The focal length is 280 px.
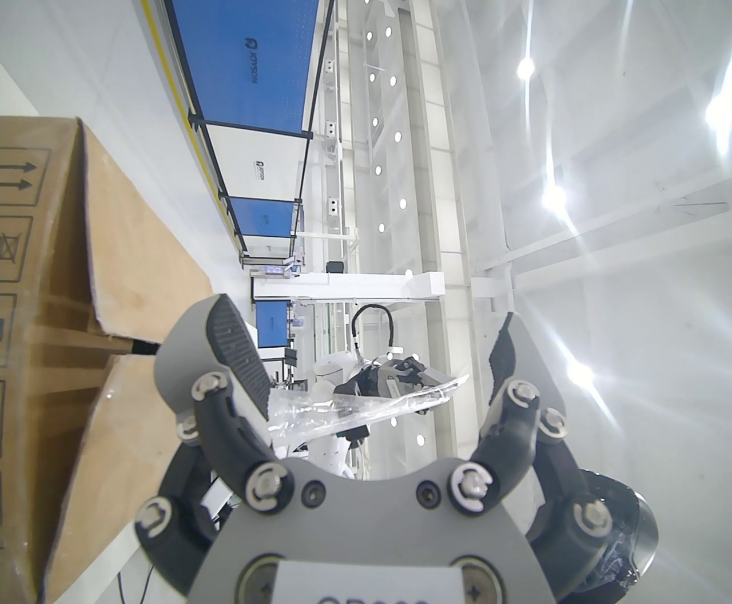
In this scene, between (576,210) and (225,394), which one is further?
(576,210)

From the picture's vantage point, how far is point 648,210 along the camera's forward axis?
3.07 meters

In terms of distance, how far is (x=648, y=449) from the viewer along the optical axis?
10.307 ft

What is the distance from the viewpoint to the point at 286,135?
109.87 inches

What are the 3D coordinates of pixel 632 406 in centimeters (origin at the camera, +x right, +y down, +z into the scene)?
(336.1, 136.8, 333.4)

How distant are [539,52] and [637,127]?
2.20 metres

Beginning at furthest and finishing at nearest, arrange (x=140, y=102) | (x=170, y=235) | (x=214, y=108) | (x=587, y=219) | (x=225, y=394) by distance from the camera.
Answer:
(x=587, y=219), (x=214, y=108), (x=140, y=102), (x=170, y=235), (x=225, y=394)

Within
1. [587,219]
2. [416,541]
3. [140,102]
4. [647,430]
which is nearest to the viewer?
[416,541]

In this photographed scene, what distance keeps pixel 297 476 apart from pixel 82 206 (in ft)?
0.62

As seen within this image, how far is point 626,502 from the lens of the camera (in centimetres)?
42.2

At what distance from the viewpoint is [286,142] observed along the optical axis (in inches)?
114.25

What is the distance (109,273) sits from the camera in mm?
136

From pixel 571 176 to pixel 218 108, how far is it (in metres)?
4.61

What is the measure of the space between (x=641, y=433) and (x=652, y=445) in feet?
0.58

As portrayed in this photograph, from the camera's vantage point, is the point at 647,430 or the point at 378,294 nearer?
the point at 647,430

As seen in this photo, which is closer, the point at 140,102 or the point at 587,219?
the point at 140,102

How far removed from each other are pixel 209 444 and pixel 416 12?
903.8 cm

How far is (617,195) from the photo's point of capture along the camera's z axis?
11.099ft

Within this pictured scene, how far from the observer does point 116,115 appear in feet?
4.30

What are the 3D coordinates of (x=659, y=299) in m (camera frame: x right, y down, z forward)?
(3.407, -0.021, 3.039)

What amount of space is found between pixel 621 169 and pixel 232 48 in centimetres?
448.9

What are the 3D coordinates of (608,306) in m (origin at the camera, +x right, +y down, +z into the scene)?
(3.171, 0.069, 3.574)

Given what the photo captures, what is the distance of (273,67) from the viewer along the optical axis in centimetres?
205.9
